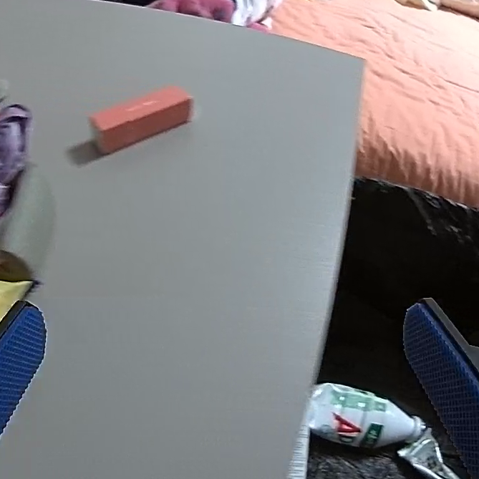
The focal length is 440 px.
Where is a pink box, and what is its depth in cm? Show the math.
Pixel: (142, 119)
Edges: (92, 137), (193, 100)
Apparent span = sqrt((193 - 92)^2 + (137 - 100)^2) = 108 px
Physical span ≈ 6.9 cm
Distance from the camera = focal length * physical span / apparent span = 440 * 6.9 / 108 = 28.1 cm
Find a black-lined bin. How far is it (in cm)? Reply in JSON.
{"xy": [475, 238], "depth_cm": 39.7}
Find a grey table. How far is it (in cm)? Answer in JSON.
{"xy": [154, 238], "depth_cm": 22.9}
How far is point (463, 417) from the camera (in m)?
0.071
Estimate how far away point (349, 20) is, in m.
1.106
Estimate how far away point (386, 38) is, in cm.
106.1
